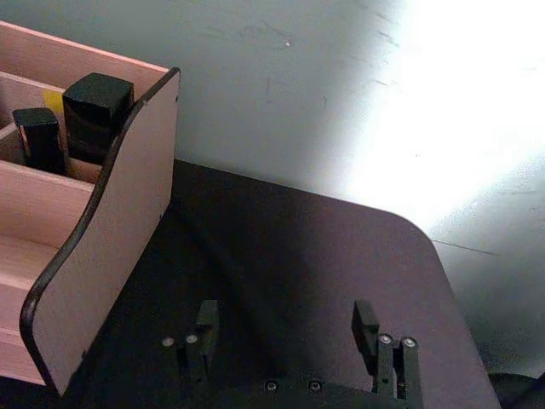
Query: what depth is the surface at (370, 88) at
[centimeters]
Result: 34.3
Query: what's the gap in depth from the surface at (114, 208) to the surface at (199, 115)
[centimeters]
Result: 17.6
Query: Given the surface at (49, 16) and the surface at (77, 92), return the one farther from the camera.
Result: surface at (49, 16)
